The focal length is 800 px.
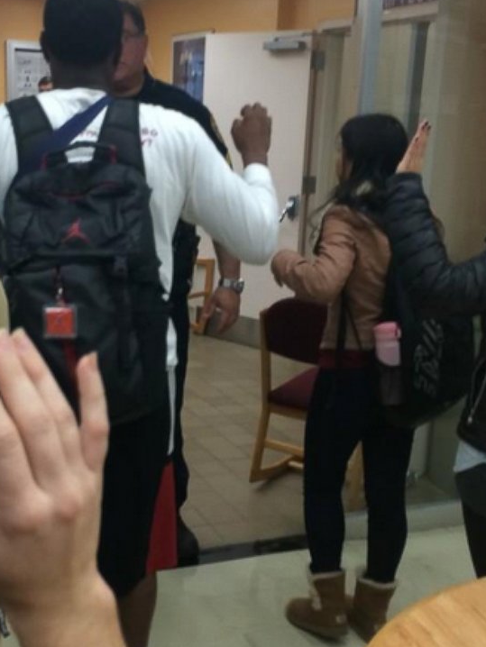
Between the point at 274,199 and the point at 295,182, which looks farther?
the point at 295,182

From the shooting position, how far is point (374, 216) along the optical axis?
2.04 meters

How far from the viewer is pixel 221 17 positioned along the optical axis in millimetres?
7624

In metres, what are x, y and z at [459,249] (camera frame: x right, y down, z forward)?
(0.82, -0.28, 3.12)

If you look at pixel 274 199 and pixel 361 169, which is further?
pixel 361 169

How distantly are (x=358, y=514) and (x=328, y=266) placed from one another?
121 cm

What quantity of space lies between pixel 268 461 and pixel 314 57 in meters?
2.55

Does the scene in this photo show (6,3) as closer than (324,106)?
No

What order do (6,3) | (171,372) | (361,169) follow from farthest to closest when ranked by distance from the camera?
(6,3)
(361,169)
(171,372)

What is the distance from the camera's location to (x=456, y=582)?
2.62 m

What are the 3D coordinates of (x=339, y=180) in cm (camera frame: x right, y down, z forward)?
(25, -38, 216)

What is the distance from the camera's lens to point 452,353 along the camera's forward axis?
6.84 feet

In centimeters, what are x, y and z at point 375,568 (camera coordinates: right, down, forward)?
(36, 67, 223)

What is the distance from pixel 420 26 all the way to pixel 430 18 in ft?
0.14

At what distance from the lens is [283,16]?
22.2 feet

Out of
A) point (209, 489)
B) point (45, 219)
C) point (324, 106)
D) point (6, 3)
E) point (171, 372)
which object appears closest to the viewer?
point (45, 219)

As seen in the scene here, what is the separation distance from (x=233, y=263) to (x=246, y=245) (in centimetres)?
78

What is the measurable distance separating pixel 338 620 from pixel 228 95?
3965 millimetres

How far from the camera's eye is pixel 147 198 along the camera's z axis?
1434mm

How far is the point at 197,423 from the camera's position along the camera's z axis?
12.9 ft

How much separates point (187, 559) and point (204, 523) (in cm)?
31

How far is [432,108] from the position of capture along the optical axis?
290cm

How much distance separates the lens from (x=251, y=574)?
255 centimetres
